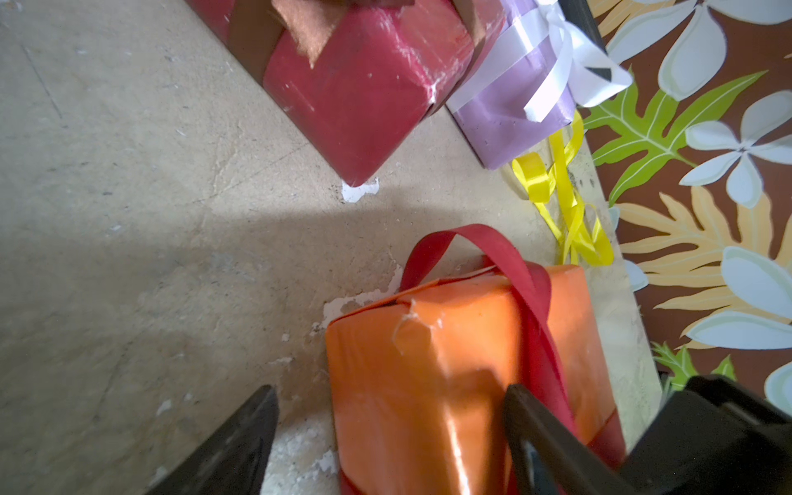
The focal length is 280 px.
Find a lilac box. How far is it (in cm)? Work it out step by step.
Pixel: (501, 135)
Opposite edges: (499, 76), (541, 140)
Size in pixels = sqrt((541 - 499)^2 + (140 - 76)^2) = 77 px
Actual size: about 6.0 cm
Distance from the camera = focal length * actual size / size in pixels = 280 * 6.0 / 77 = 21.8 cm
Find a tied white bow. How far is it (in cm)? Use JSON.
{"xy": [543, 23], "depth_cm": 20.6}
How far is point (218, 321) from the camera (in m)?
0.12
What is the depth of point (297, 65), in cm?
12.4
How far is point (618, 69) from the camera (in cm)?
20.8
